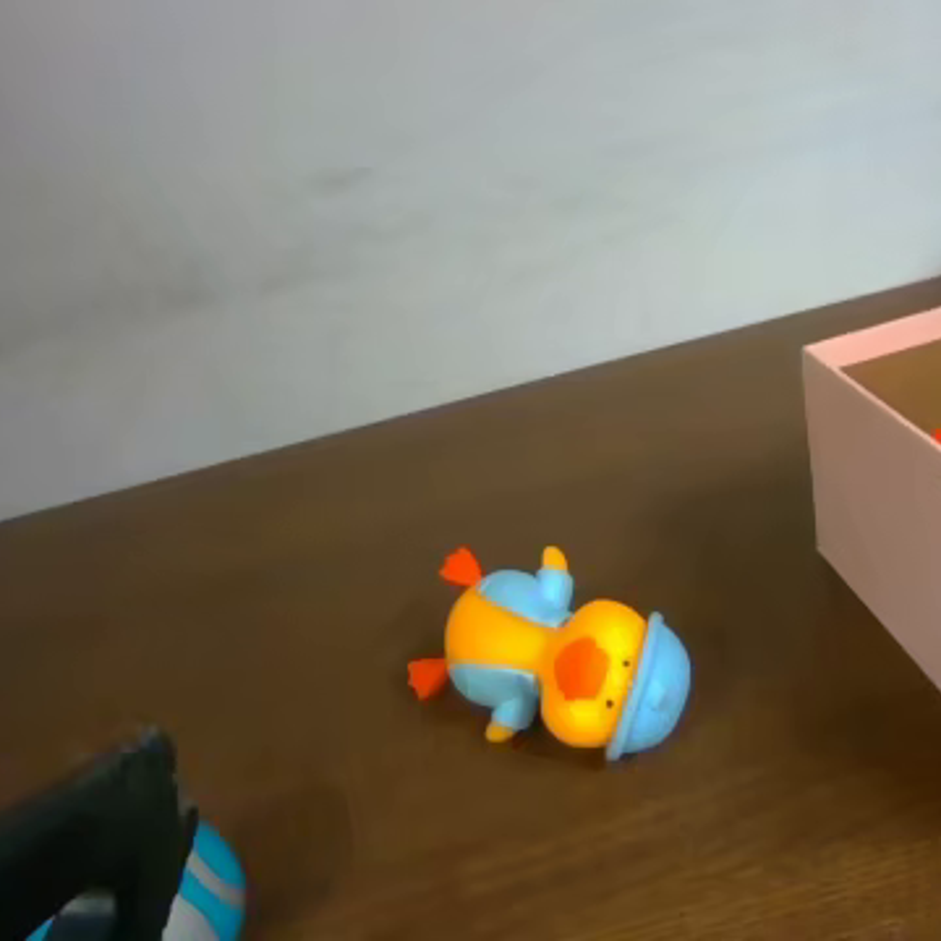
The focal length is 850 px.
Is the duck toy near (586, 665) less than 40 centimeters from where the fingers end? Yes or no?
yes
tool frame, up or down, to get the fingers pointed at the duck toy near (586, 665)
down
